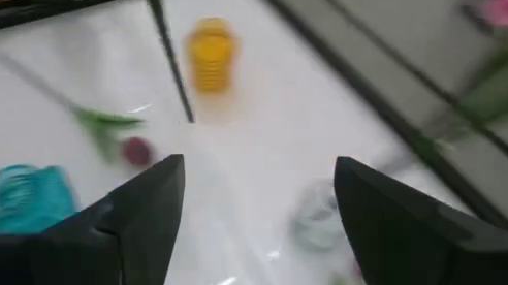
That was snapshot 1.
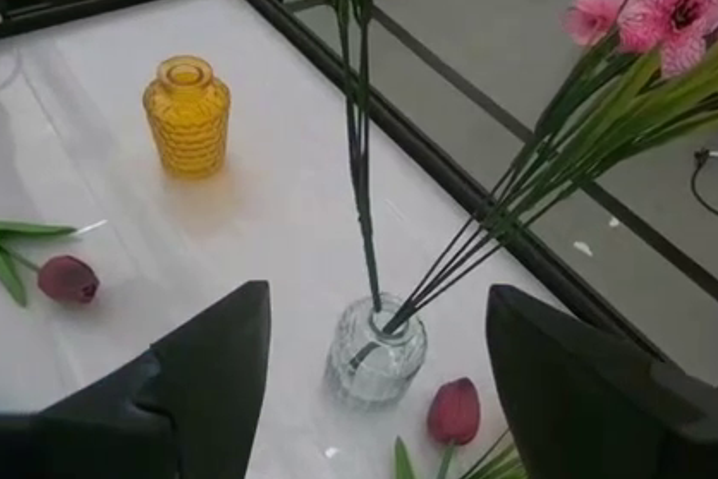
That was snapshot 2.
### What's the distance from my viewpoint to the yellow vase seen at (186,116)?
18.1 inches.

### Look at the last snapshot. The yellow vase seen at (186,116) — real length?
4.3 inches.

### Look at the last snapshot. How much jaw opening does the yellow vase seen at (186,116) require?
2.6 inches.

